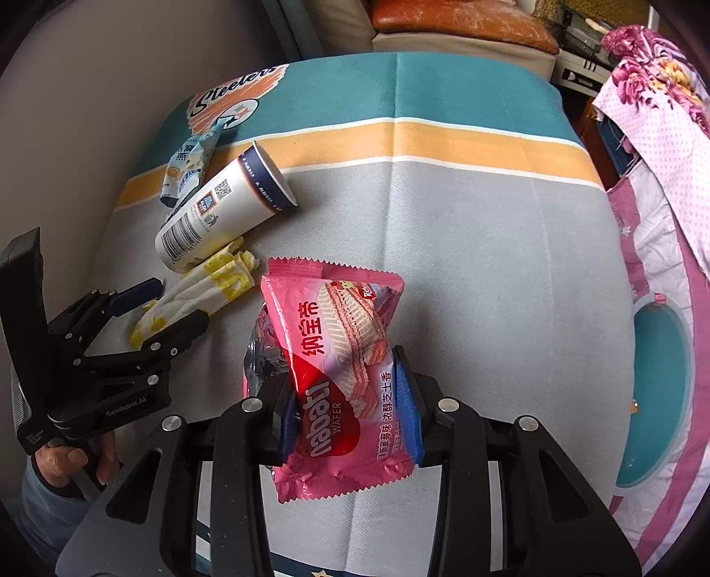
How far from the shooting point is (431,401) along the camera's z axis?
0.266ft

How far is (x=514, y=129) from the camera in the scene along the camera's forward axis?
18.9 cm

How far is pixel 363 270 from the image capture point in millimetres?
129

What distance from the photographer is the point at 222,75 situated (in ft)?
1.70

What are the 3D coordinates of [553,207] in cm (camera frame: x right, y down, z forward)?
(15.7, -6.2, 16.1)

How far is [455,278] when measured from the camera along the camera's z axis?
16.2cm

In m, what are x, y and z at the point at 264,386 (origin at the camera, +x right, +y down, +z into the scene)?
(-0.030, 0.035, 0.088)

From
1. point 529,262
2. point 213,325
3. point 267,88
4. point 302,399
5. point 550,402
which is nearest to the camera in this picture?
point 302,399

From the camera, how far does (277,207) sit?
0.569 ft

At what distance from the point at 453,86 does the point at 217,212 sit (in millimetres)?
263

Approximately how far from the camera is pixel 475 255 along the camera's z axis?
16.4 centimetres

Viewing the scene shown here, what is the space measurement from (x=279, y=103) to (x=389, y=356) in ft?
0.97

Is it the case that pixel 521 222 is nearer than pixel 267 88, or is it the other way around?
pixel 521 222

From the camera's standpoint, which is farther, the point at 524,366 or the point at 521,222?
the point at 521,222

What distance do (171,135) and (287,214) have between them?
290mm

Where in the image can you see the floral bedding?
(656, 147)

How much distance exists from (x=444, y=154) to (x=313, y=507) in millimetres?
273

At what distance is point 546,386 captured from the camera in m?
0.13
